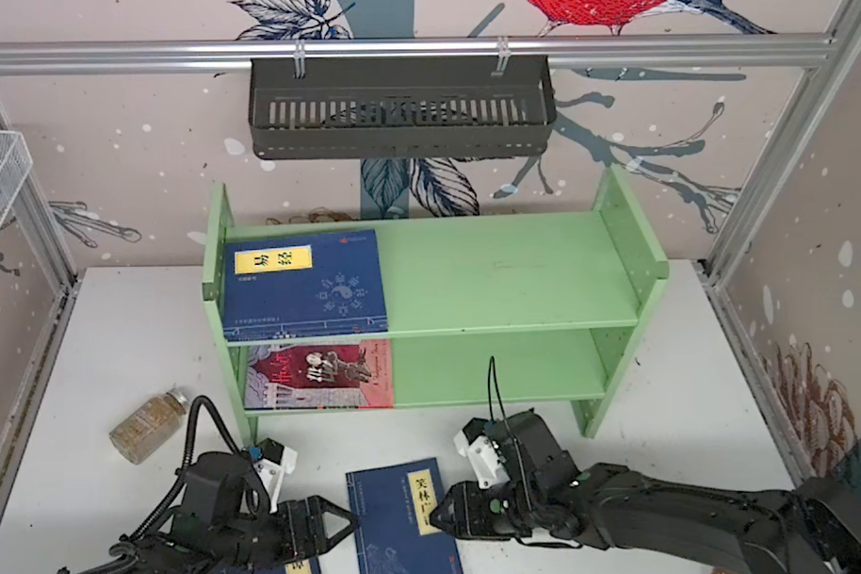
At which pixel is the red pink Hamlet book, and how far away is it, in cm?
(297, 375), 92.5 cm
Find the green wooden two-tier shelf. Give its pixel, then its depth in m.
(474, 320), 0.790 m
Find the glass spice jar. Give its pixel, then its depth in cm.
(136, 436), 95.9 cm
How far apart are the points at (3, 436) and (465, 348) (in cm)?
72.8
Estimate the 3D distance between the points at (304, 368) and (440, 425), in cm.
23.2
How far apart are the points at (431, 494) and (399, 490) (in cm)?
4.4
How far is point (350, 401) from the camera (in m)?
0.896
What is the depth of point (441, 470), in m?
0.969
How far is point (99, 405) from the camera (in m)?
1.050
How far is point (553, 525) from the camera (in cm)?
69.1
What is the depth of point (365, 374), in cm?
92.4
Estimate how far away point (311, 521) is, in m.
0.774
